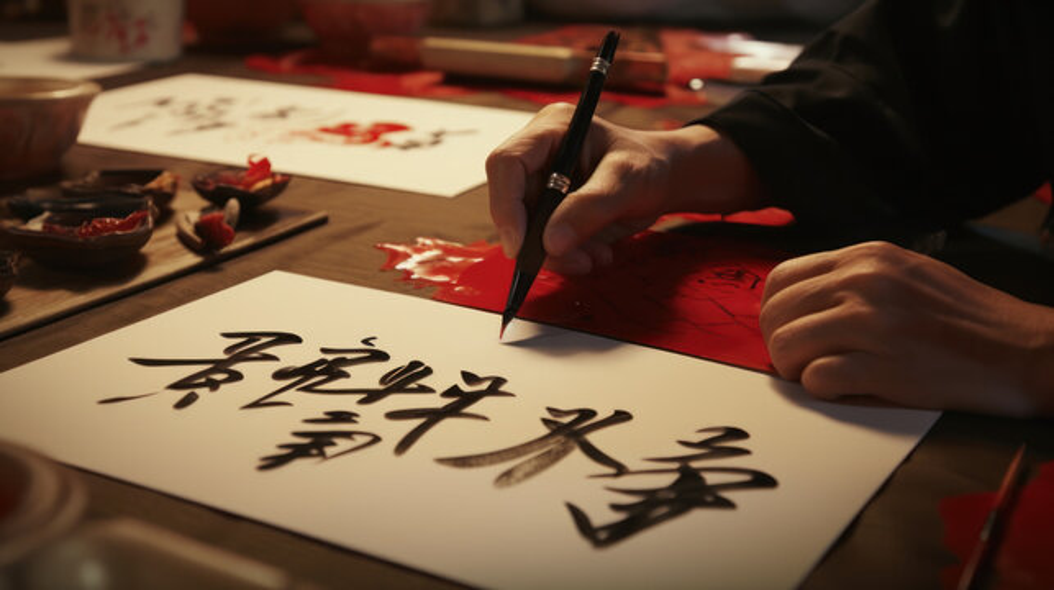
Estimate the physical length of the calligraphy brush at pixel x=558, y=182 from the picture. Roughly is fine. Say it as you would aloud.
One hundred ninety-six millimetres
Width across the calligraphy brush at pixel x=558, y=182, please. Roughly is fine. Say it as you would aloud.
Eleven millimetres
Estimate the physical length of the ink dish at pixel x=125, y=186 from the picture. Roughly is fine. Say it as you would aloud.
Seventy-eight millimetres
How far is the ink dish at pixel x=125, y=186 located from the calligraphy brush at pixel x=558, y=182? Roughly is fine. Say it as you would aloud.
Three hundred eighteen millimetres
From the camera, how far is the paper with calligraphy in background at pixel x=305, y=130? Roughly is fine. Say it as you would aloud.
One thousand three hundred one millimetres
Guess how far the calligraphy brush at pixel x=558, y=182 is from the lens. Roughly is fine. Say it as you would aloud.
Nine hundred sixteen millimetres
